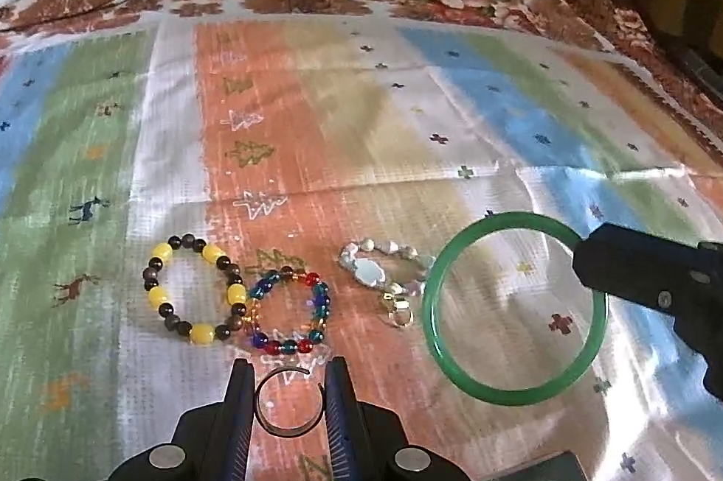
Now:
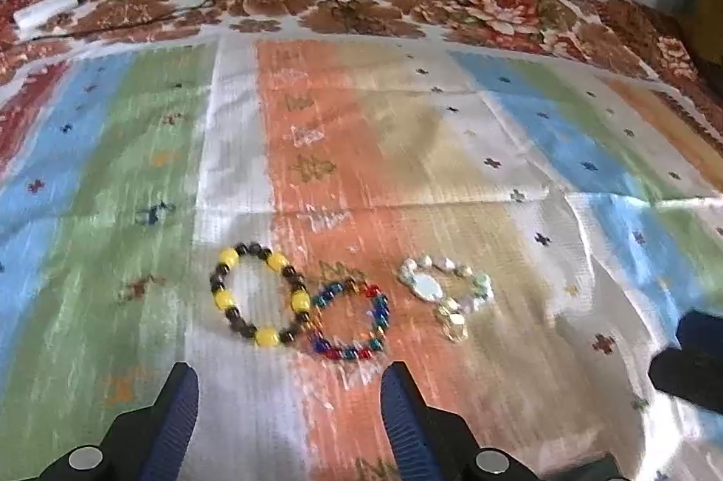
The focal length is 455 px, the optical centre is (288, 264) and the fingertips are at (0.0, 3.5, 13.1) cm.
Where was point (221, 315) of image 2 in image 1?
[155, 313]
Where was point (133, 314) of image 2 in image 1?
[67, 316]
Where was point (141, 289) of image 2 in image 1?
[75, 290]
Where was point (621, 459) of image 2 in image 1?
[580, 448]
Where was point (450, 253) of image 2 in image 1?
[395, 235]
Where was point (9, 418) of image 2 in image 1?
out of view
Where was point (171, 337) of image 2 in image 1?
[106, 339]
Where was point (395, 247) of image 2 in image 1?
[337, 231]
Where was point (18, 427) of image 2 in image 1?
out of view
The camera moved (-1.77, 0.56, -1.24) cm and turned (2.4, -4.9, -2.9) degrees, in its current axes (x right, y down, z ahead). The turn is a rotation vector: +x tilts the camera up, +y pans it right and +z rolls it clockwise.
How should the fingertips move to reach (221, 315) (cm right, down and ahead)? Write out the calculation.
In image 1: (155, 313)
Lens distortion: too large to triangulate
Estimated depth: about 29.8 cm
Right of the camera = (x - centre x) * depth / focal length = (221 - 288) * 29.8 / 455 = -4.4 cm
Down from the camera = (y - centre y) * depth / focal length = (315 - 264) * 29.8 / 455 = 3.3 cm
From the fingertips = (right, down, depth) - fingertips = (-4.4, 3.3, 29.8) - (0.0, 3.5, 13.1) = (-4.4, -0.2, 16.7) cm
Between the fingers? no
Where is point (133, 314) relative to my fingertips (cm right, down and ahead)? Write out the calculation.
In image 1: (67, 316)
Lens distortion: too large to triangulate
Estimated depth: about 29.3 cm
Right of the camera: about -10.5 cm
Down from the camera: about 3.4 cm
From the fingertips = (right, down, depth) - fingertips = (-10.5, 3.4, 29.3) - (0.0, 3.5, 13.1) = (-10.5, -0.1, 16.2) cm
Between the fingers? no
